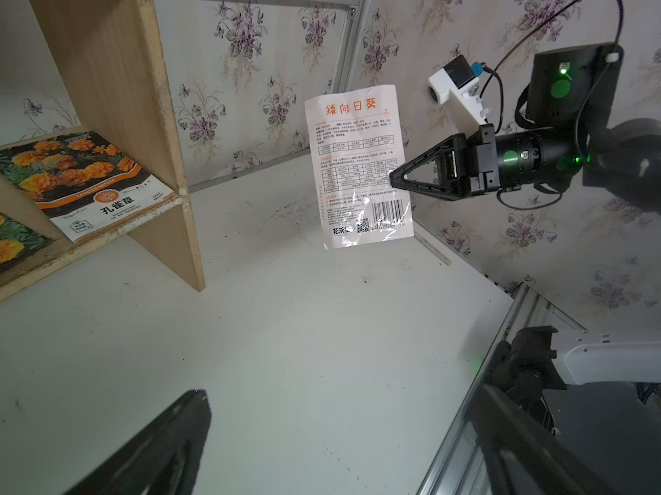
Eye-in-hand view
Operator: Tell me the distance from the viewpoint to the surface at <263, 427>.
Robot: Measured from the camera, the surface at <263, 427> is 41.1 centimeters away.
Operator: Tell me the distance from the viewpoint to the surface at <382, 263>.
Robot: Measured from the camera, the surface at <382, 263> is 66.1 centimeters away.
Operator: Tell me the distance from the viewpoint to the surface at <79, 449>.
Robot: Measured from the camera, the surface at <79, 449> is 36.0 centimeters away.
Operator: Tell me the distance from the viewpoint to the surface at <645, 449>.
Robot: Measured from the camera, the surface at <645, 449> is 50.2 centimeters away.
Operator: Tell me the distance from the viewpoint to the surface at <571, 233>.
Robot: Measured from the camera, the surface at <571, 233> is 62.0 centimeters away.
